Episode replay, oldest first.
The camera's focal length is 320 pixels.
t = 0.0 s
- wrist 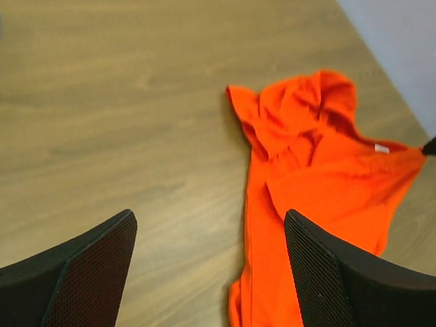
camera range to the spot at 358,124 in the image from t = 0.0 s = 587 millimetres
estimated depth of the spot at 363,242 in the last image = 443 millimetres
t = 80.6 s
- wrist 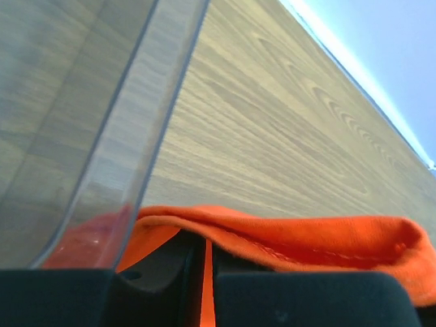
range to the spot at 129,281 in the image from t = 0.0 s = 315 millimetres
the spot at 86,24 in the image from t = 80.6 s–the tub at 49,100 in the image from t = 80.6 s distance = 52 millimetres
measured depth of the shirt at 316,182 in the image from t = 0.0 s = 468 millimetres
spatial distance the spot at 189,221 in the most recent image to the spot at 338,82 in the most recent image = 357 millimetres
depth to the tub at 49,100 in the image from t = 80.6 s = 162 millimetres
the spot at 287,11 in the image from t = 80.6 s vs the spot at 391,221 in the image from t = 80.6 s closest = The spot at 391,221 in the image from t = 80.6 s
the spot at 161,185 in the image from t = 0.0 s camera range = 376 millimetres
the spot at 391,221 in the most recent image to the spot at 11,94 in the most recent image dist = 165 millimetres
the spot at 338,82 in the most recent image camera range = 401 millimetres
